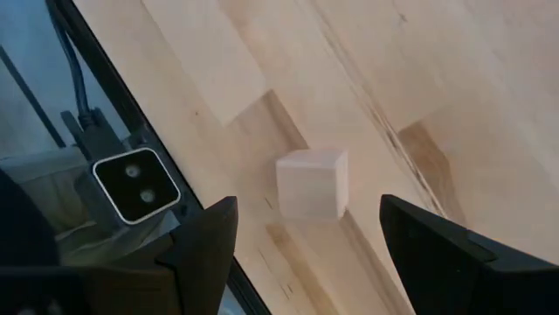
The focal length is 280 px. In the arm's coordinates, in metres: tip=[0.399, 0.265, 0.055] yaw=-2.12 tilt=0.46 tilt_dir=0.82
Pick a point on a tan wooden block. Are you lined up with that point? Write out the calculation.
Tan wooden block: at (311, 171)
Going straight down, the gripper lands at: (335, 180)
Offset right in the picture ≈ -0.011 m
Offset up in the picture ≈ 0.005 m
Picture right, in the arm's axes = (cos(yaw), sin(yaw)) = (cos(-2.12), sin(-2.12)) = (-0.522, -0.853)
Picture up, in the arm's axes = (-sin(yaw), cos(yaw)) = (0.853, -0.522)
Move = offset right × picture right + offset up × picture up = -0.011 × (-0.522, -0.853) + 0.005 × (0.853, -0.522) = (0.010, 0.007) m
New position = tip + move = (0.399, 0.265) + (0.010, 0.007) = (0.409, 0.272) m
Length of the move = √(0.010² + 0.007²) = 0.012 m
Lined up (within 0.02 m)? 0.012 < 0.02, so yes
